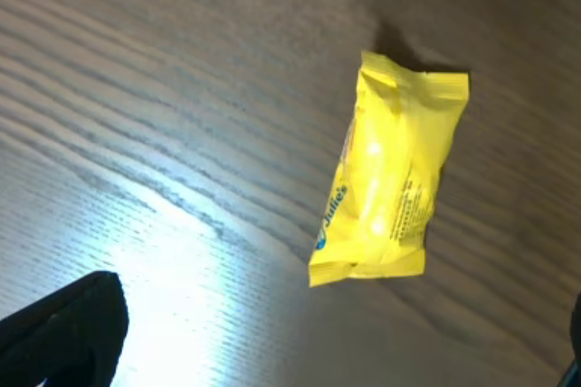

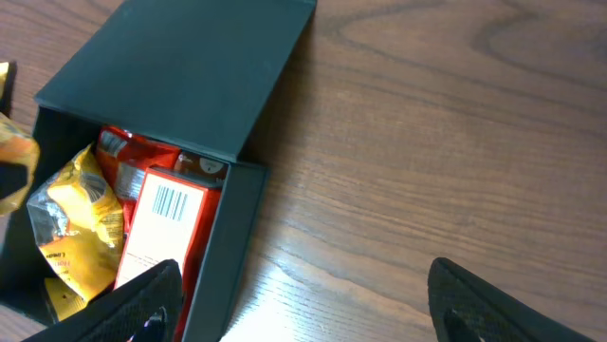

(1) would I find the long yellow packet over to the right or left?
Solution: left
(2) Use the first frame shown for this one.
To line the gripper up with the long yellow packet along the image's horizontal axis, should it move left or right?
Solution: right
